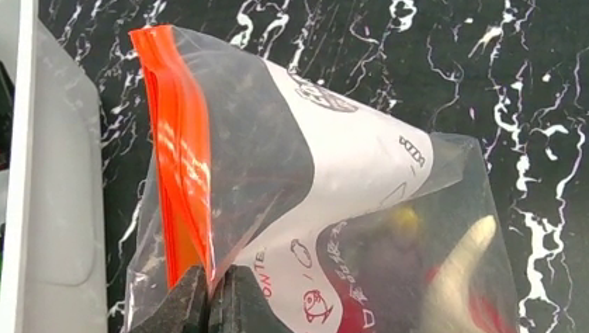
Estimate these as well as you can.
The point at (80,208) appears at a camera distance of 52.4 cm.
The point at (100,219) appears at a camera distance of 56.1 cm.
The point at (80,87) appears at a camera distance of 61.8 cm.
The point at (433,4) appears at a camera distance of 56.1 cm.
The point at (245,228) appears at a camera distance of 14.3 cm.
